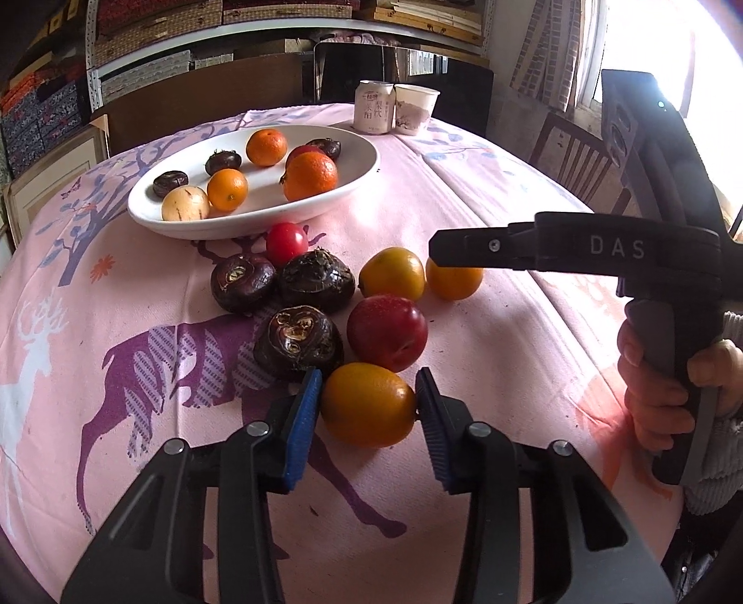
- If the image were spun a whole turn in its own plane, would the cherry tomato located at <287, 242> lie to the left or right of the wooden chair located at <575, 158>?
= left
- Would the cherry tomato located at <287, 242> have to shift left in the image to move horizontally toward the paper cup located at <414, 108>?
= no
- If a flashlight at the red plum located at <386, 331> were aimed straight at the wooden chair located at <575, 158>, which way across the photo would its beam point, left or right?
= right
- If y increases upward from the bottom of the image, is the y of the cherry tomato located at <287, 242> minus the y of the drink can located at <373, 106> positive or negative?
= negative
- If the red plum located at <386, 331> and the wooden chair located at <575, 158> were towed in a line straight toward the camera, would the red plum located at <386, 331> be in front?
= yes
